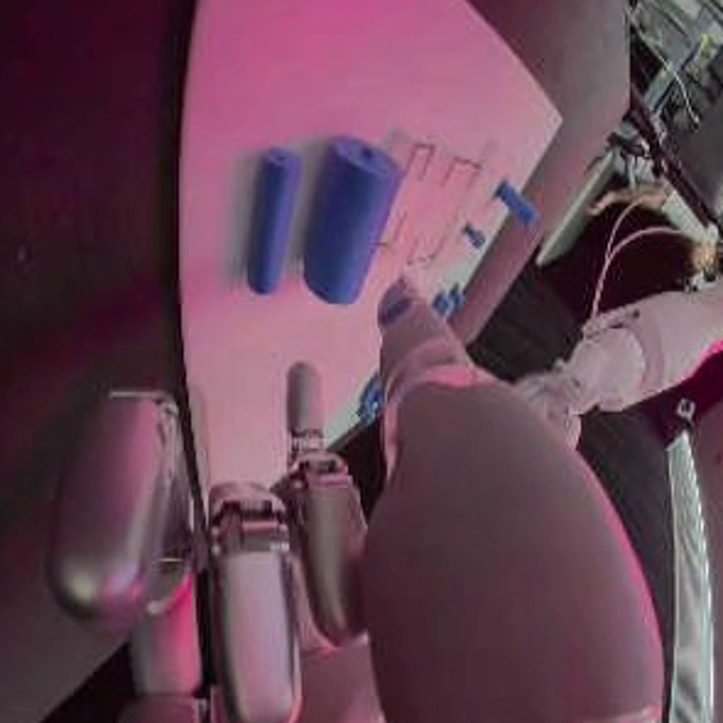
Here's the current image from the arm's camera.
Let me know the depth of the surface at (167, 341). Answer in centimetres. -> 13.7 centimetres.
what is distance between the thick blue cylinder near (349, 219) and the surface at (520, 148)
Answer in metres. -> 0.239 metres.
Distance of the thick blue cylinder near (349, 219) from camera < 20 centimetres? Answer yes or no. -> Yes.
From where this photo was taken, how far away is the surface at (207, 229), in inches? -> 4.7 inches.
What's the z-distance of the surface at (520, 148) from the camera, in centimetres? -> 27.8 centimetres.
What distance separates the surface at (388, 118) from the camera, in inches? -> 6.0 inches.
